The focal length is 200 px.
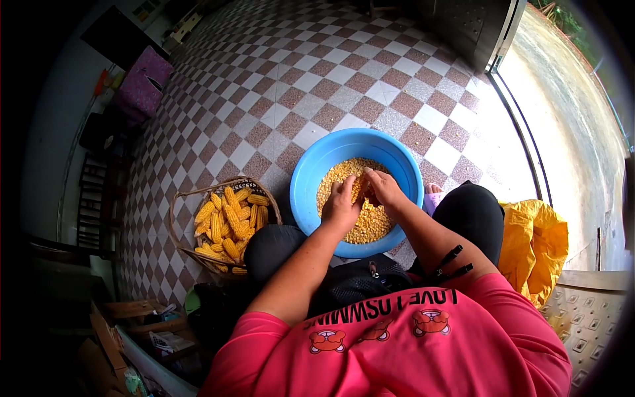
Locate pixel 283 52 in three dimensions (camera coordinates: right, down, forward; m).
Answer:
(-0.319, -1.068, 1.117)

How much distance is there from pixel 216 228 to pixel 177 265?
52.7cm

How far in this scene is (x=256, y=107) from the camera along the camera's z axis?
105.7cm

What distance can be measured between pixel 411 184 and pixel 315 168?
36.1 centimetres

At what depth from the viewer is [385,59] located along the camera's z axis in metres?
0.912

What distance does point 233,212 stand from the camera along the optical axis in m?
0.797

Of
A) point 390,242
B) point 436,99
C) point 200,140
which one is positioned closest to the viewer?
point 390,242

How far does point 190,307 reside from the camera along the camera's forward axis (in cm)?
58.4

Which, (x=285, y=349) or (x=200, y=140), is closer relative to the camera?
(x=285, y=349)

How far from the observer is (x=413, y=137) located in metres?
0.819

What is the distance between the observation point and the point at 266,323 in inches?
9.80

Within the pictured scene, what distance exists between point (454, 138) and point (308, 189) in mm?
701

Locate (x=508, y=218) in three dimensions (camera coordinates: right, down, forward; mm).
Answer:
(561, 45, 448)

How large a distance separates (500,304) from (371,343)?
163mm

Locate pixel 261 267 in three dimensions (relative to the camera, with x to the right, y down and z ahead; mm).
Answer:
(-136, 129, 381)

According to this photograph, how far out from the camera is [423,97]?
2.730 feet

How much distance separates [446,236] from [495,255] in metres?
0.123

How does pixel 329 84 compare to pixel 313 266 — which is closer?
pixel 313 266

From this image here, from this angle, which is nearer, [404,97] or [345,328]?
[345,328]

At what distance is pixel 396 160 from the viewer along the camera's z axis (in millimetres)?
683

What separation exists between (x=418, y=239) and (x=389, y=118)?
0.709m

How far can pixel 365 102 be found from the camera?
90.4cm

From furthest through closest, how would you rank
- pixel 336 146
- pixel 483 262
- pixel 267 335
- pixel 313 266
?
pixel 336 146 > pixel 313 266 > pixel 483 262 > pixel 267 335
